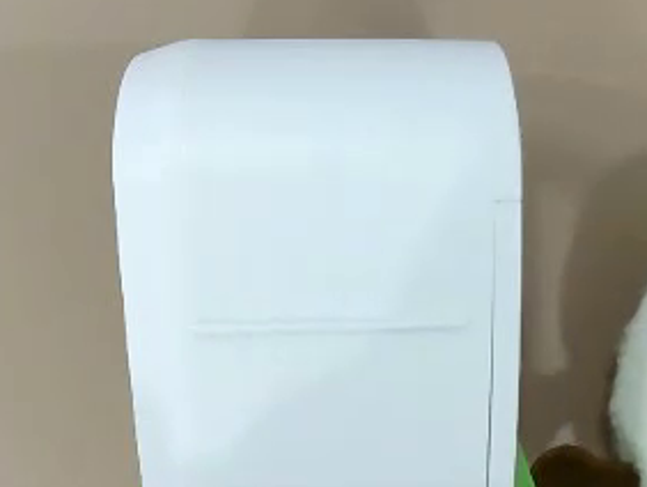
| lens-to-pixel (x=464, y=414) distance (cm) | 9.7 |
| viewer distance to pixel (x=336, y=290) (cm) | 9.3 |
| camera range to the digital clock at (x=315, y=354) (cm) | 9.4 |
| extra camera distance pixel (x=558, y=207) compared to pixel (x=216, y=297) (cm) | 7.0 |
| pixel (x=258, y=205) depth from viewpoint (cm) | 9.2 |
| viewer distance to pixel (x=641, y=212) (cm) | 16.4 |
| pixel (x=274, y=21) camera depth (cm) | 15.5 |
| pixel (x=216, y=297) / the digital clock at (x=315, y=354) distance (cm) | 1.3 |
